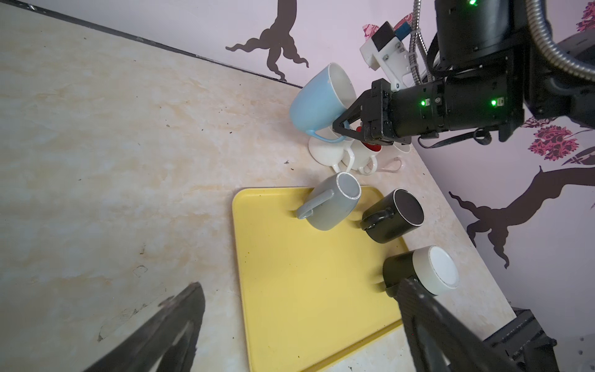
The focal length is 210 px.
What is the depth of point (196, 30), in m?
0.51
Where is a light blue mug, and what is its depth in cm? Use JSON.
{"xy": [327, 96], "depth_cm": 31.2}
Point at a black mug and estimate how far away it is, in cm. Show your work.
Pixel: (395, 216)
Opposite edges: (368, 235), (417, 200)
Size in pixels = sqrt((417 - 368)^2 + (235 - 200)^2) = 60 px
Real size: about 12.0 cm
Distance from the camera = focal length * real size / size in pixels = 210 * 12.0 / 60 = 42.0 cm
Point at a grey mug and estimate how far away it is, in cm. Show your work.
Pixel: (333, 198)
Opposite edges: (310, 223), (354, 178)
Size in pixels = sqrt((354 - 310)^2 + (223 - 178)^2) = 63 px
Real size: about 11.6 cm
Distance from the camera = focal length * real size / size in pixels = 210 * 11.6 / 63 = 38.7 cm
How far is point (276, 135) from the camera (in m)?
0.50
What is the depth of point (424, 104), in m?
0.23
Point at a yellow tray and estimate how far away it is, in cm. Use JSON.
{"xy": [319, 309], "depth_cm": 33.2}
